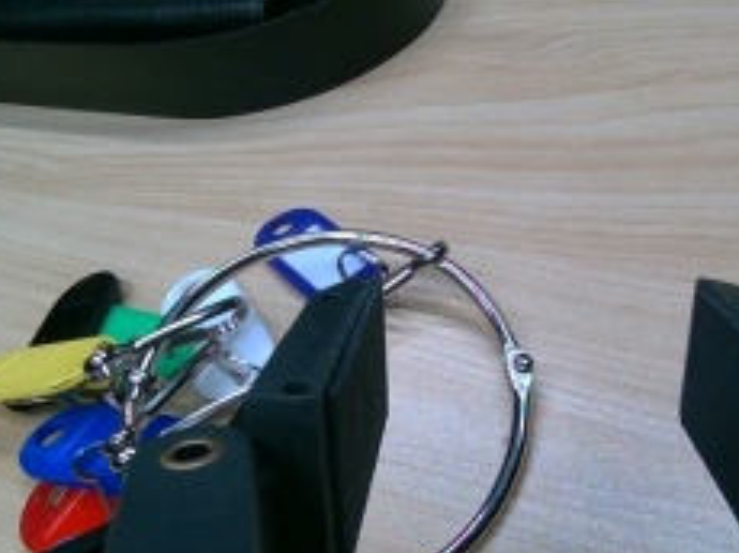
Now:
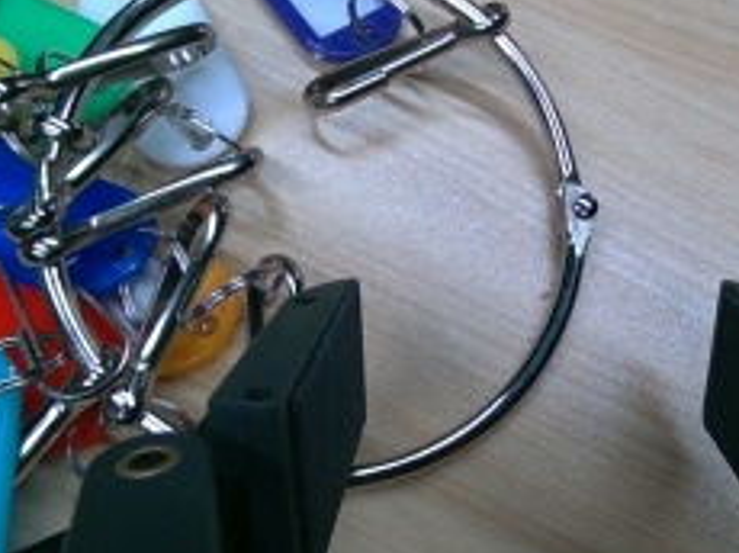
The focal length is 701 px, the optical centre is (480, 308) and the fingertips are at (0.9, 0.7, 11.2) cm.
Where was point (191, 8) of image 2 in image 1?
[231, 287]
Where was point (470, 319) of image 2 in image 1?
[447, 468]
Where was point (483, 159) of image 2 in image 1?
[450, 351]
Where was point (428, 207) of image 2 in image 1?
[409, 393]
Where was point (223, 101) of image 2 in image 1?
[256, 348]
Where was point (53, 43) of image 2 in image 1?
[141, 331]
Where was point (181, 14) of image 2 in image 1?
[224, 292]
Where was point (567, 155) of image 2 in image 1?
[506, 332]
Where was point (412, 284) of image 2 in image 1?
[399, 450]
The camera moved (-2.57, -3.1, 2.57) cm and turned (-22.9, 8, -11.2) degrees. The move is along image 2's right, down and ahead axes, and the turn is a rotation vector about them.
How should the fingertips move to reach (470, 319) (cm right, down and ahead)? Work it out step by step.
Match in image 1: (447, 468)
Lens distortion: small
Corrected for the turn = (447, 468) rotated by (22.9, -8, 11.2) degrees = (344, 166)
Shift in y = 166 - 319 = -153 px
Pixels from centre = 166 - 308 = -142 px
Depth = (focal length * move down - pixels from centre * move ahead) / shift = (701 * (-3.1) - (-142) * 2.57) / (-153) = (-2173.1 - (-364.94)) / (-153) = -1808.16 / (-153) = 11.8 cm
Right of the camera = (x - centre x) * depth / focal length = (470 - 480) * 11.8 / 701 = -0.2 cm
Down from the camera = (y - centre y) * depth / focal length = (319 - 308) * 11.8 / 701 = 0.2 cm
Offset = (right, down, depth) - fingertips = (-0.2, 0.2, 11.8) - (0.9, 0.7, 11.2) = (-1.1, -0.5, 0.6) cm
Between the fingers? maybe
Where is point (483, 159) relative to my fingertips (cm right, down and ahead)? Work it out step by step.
Match in image 1: (450, 351)
Lens distortion: small
Corrected for the turn = (450, 351) rotated by (22.9, -8, 11.2) degrees = (366, 43)
Shift in x = 366 - 483 = -117 px
Pixels from centre = 366 - 480 = -114 px
Depth = (focal length * move right - pixels from centre * move ahead) / shift = (701 * (-2.57) - (-114) * 2.57) / (-117) = (-1801.57 - (-292.98)) / (-117) = -1508.59 / (-117) = 12.9 cm
Right of the camera = (x - centre x) * depth / focal length = (483 - 480) * 12.9 / 701 = 0.1 cm
Down from the camera = (y - centre y) * depth / focal length = (159 - 308) * 12.9 / 701 = -2.7 cm
Offset = (right, down, depth) - fingertips = (0.1, -2.7, 12.9) - (0.9, 0.7, 11.2) = (-0.8, -3.4, 1.7) cm
Between the fingers? no
